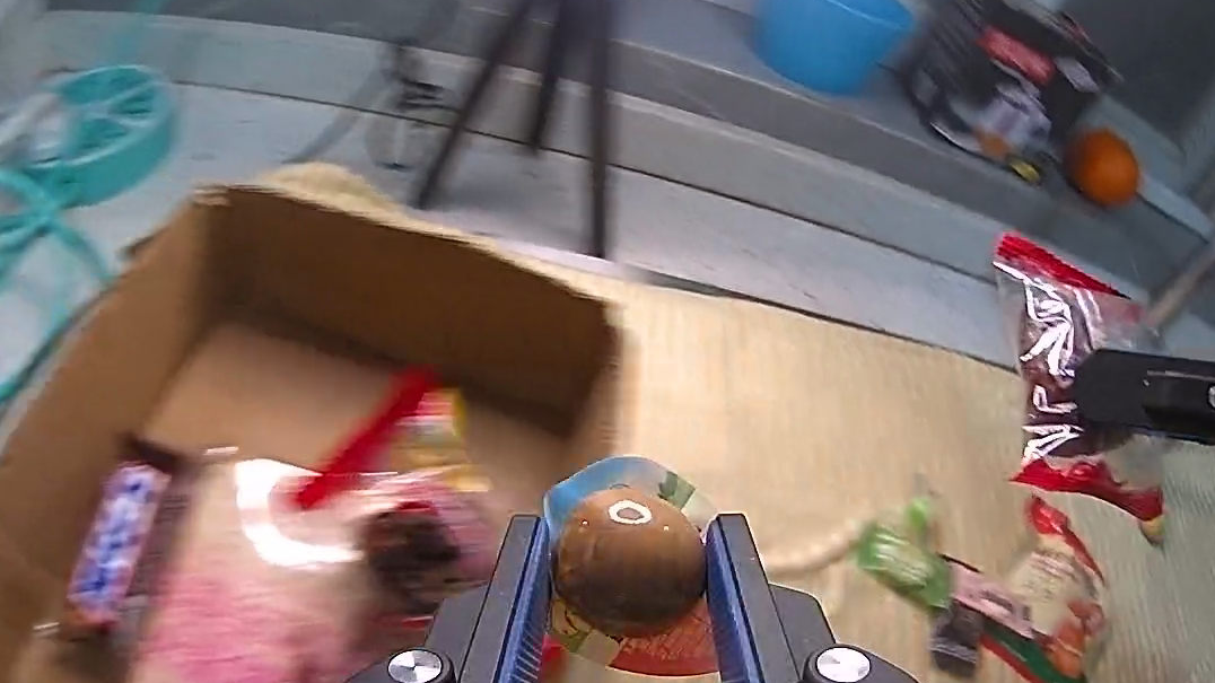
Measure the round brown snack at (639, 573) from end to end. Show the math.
Actual size ≈ 2.6 cm
Endpoints: (575, 509), (683, 617)
Apparent size = √((683 - 575)² + (617 - 509)²) = 153 px
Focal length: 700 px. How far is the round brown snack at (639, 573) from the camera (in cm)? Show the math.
Distance = focal length · actual size / apparent size = 700 · 2.6 / 153 = 11.9 cm
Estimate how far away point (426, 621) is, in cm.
15.7
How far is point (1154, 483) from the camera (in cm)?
14.4
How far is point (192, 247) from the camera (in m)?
0.214
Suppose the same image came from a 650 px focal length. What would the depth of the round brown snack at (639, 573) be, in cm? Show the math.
Distance = focal length · actual size / apparent size = 650 · 2.6 / 153 = 11.0 cm
